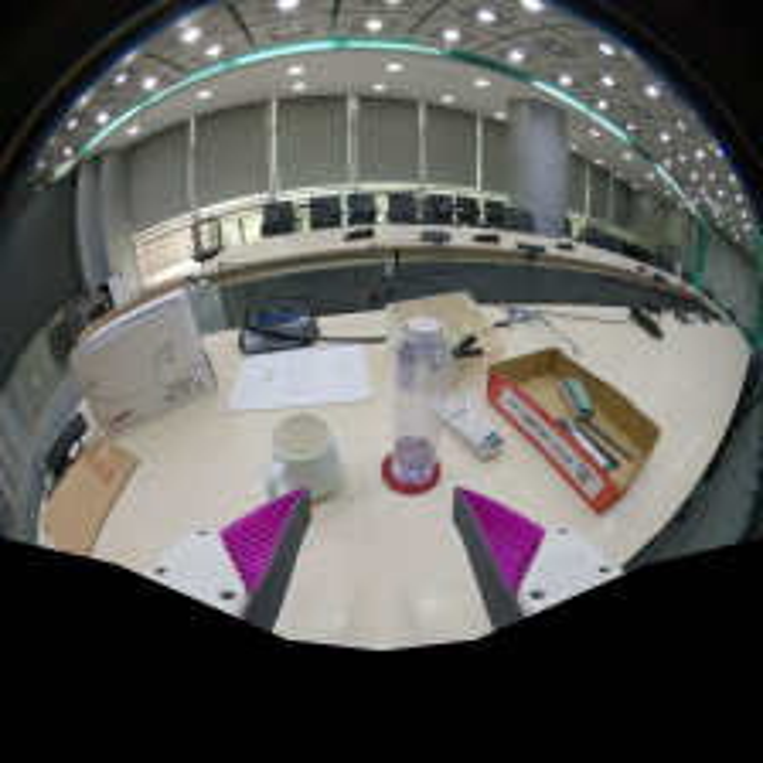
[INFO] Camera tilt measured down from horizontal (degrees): 38
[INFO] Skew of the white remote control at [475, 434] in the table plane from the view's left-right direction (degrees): 53
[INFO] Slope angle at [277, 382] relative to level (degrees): 0
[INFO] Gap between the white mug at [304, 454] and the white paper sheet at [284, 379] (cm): 14.3
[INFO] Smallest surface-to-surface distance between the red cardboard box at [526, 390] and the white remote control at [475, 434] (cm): 5.2
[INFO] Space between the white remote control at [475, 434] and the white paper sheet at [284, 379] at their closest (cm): 14.7
